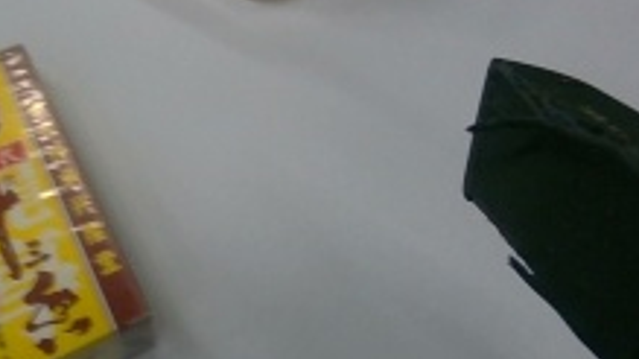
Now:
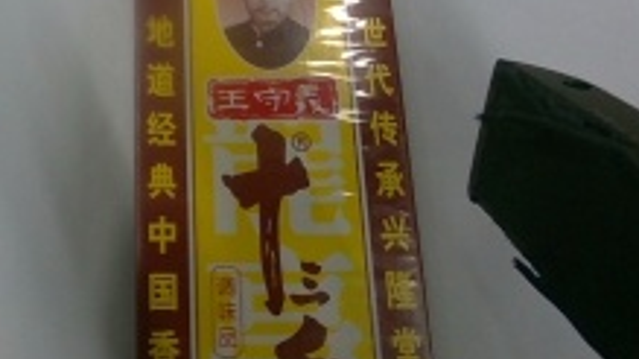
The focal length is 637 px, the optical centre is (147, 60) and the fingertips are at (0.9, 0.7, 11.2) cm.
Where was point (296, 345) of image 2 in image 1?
[36, 291]
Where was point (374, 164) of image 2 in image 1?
[58, 173]
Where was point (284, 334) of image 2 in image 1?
[26, 288]
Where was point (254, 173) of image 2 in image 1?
out of view
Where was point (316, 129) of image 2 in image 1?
[16, 169]
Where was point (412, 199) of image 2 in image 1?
[87, 183]
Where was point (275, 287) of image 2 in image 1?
[14, 263]
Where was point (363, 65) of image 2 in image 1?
[38, 126]
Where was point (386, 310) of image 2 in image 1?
[88, 246]
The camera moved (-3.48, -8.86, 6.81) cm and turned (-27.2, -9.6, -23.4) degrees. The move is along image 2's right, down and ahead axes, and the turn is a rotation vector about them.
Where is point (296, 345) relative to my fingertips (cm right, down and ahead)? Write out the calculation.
Match in image 1: (36, 291)
Lens distortion: small
Without the rotation = (36, 291) rotated by (27.2, 9.6, 23.4) degrees = (128, -53)
Shift in y = -53 - 345 = -398 px
Pixels from centre = -53 - 60 = -113 px
Depth = (focal length · move down - pixels from centre · move ahead) / shift = (637 · (-8.86) - (-113) · 6.81) / (-398) = (-5643.82 - (-769.53)) / (-398) = -4874.29 / (-398) = 12.2 cm
Right of the camera = (x - centre x) · depth / focal length = (296 - 147) · 12.2 / 637 = 2.9 cm
Down from the camera = (y - centre y) · depth / focal length = (345 - 60) · 12.2 / 637 = 5.5 cm
Offset = (right, down, depth) - fingertips = (2.9, 5.5, 12.2) - (0.9, 0.7, 11.2) = (2.0, 4.8, 1.0) cm
If I closed now, would that point be between the fingertips? no
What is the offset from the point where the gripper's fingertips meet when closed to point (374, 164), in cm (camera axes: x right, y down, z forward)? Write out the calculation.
Match in image 1: (58, 173)
Lens distortion: small
Without the rotation = (58, 173) rotated by (27.2, 9.6, 23.4) degrees = (188, -153)
Shift in y = -153 - 164 = -317 px
Pixels from centre = -153 - 60 = -213 px
Depth = (focal length · move down - pixels from centre · move ahead) / shift = (637 · (-8.86) - (-213) · 6.81) / (-317) = (-5643.82 - (-1450.53)) / (-317) = -4193.29 / (-317) = 13.2 cm
Right of the camera = (x - centre x) · depth / focal length = (374 - 147) · 13.2 / 637 = 4.7 cm
Down from the camera = (y - centre y) · depth / focal length = (164 - 60) · 13.2 / 637 = 2.2 cm
Offset = (right, down, depth) - fingertips = (4.7, 2.2, 13.2) - (0.9, 0.7, 11.2) = (3.8, 1.5, 2.0) cm
If I closed now, would that point be between the fingertips? no
